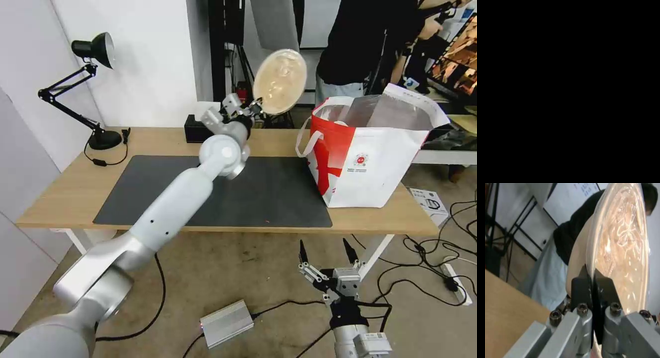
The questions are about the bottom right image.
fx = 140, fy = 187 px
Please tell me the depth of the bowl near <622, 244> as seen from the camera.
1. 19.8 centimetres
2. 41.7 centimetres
1. 19.8 centimetres
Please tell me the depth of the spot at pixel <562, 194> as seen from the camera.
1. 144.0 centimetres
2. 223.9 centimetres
2. 223.9 centimetres
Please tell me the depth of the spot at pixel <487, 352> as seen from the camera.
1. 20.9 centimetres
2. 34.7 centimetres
2. 34.7 centimetres
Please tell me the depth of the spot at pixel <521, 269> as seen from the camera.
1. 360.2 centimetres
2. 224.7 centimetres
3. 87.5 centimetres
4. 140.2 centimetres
2. 224.7 centimetres
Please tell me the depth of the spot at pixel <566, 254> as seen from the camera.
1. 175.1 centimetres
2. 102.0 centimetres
2. 102.0 centimetres
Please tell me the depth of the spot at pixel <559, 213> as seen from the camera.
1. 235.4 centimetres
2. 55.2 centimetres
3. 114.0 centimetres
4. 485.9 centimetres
1. 235.4 centimetres
